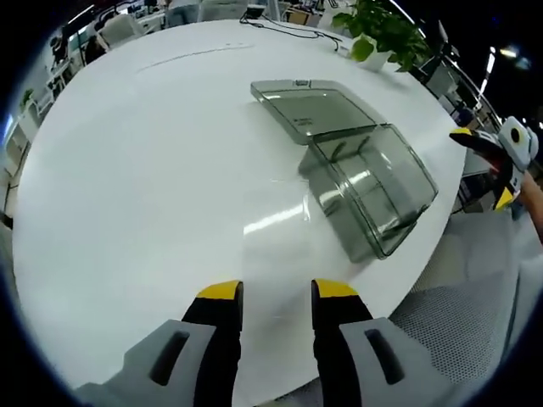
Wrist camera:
Would point (310,289) be more than 0.06 m from the camera in this shot? True or false?
Answer: True.
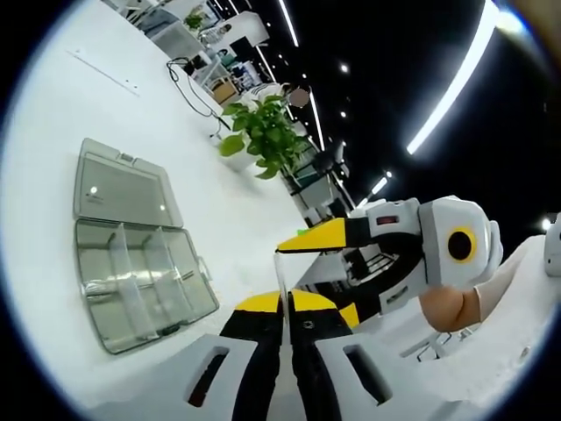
Would point (163,171) be more than 0.11 m from the camera in this shot? True or false?
Answer: True.
